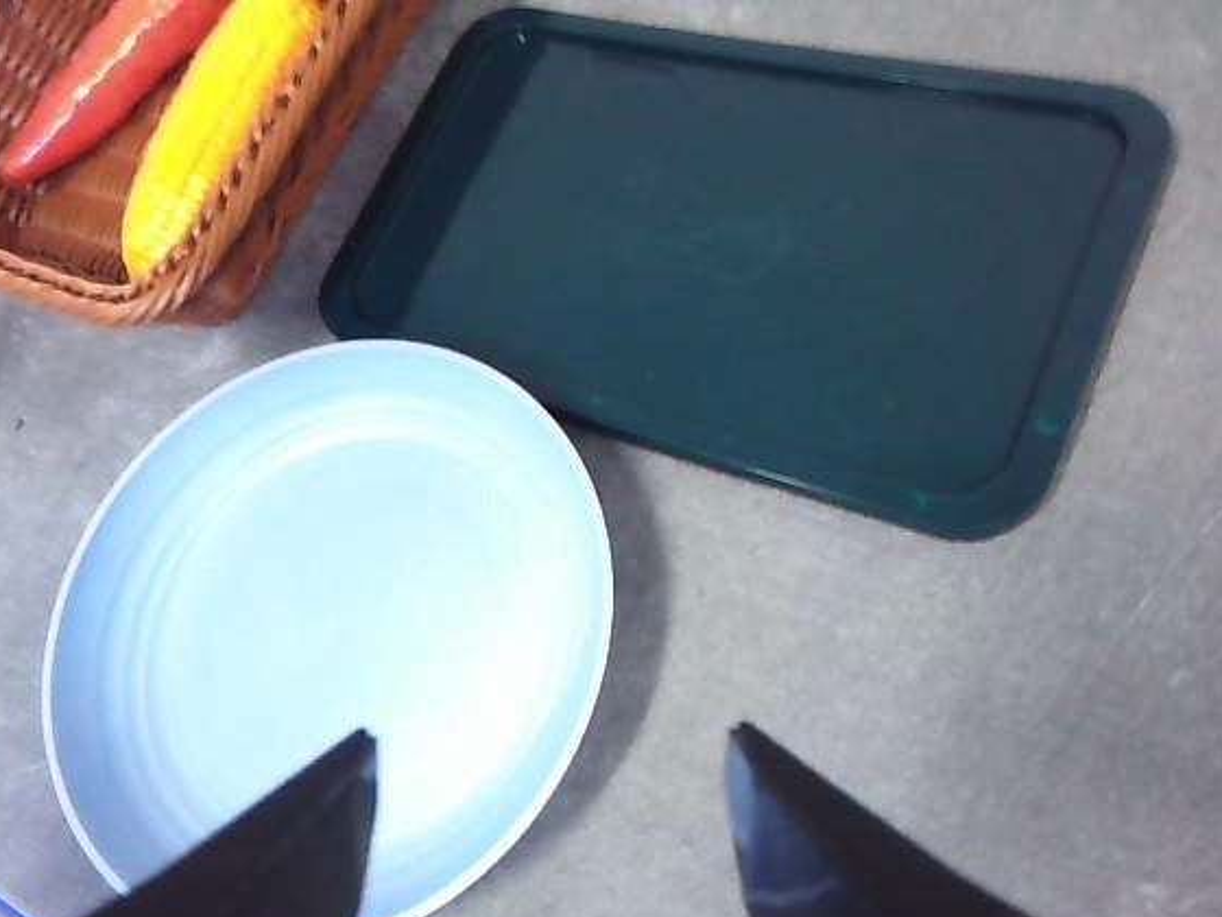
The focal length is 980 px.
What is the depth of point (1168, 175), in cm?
30.4
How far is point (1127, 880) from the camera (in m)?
0.24
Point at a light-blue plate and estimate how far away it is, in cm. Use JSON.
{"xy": [326, 623], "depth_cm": 33.7}
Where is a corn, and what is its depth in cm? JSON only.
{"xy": [210, 129], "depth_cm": 35.2}
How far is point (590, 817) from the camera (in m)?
0.29
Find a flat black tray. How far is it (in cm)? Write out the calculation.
Pixel: (751, 263)
Opposite edges: (411, 122), (1109, 337)
Size in the image = √((1109 − 411)² + (337 − 122)²) = 730 px
True size ≈ 26.8 cm
Distance from the camera = focal length × true size / size in the image = 980 × 26.8 / 730 = 36.0 cm
